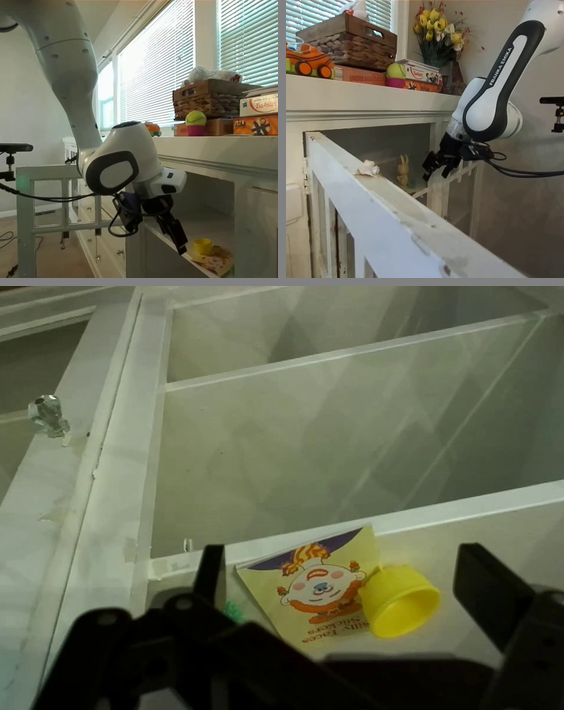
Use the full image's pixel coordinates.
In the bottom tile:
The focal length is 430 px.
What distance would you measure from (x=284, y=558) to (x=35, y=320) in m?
0.632

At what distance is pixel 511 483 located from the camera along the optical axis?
2.377 ft

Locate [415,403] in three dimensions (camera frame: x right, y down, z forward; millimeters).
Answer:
(179, -127, 588)

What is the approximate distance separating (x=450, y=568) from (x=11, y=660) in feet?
1.033

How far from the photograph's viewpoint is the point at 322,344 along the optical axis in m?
0.817

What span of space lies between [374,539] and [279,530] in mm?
408

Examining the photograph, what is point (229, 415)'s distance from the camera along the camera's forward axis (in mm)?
557

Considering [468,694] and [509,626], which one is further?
[509,626]

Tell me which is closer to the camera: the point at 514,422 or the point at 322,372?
the point at 322,372

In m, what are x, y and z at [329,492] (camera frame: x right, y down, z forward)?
(0.073, -0.008, 0.676)

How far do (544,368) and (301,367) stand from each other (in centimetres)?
32.5

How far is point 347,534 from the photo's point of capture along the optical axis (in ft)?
1.006

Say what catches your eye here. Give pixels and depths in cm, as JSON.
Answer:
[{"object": "yellow bowl", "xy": [400, 600], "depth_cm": 33.6}, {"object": "booklet", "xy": [318, 586], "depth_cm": 34.5}]

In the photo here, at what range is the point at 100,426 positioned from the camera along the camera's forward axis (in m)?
0.404

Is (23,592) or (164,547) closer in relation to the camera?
(23,592)

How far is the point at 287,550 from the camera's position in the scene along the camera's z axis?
310 millimetres

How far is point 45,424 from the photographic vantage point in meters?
0.370

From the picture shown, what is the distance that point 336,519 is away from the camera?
0.718 metres
